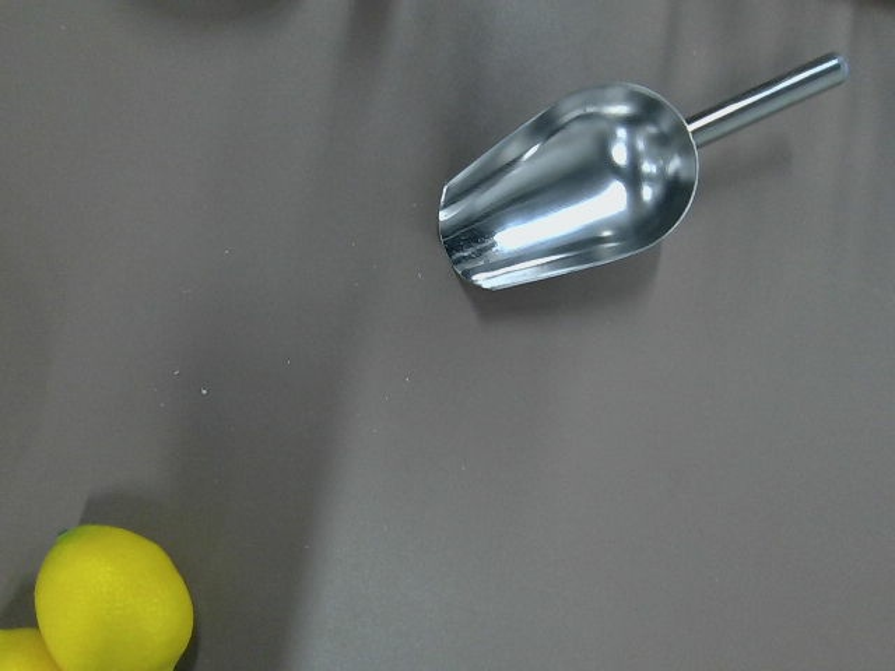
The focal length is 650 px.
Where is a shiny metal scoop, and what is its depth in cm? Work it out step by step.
Position in the image: (592, 182)
Opposite edges: (621, 84), (670, 229)
Span in the image = sqrt((670 - 621)^2 + (229 - 84)^2) = 153 px
Actual span: about 8.7 cm
Distance = focal length * actual span / span in the image = 650 * 8.7 / 153 = 37.0 cm
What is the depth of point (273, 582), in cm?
37.0
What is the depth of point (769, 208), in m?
0.402
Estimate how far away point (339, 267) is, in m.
0.386
